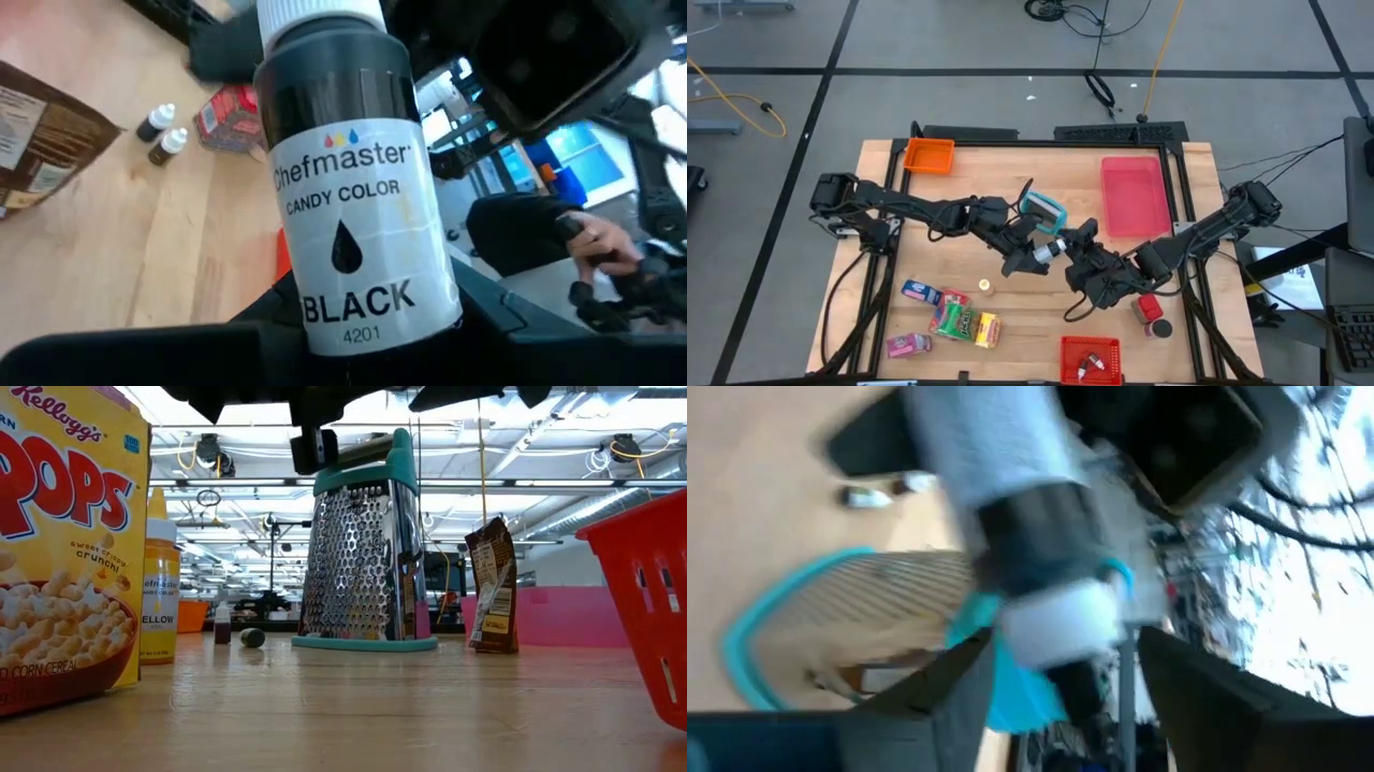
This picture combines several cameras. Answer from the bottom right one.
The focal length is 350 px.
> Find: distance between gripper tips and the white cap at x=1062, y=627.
The fingertips are 3.6 centimeters from the white cap at x=1062, y=627.
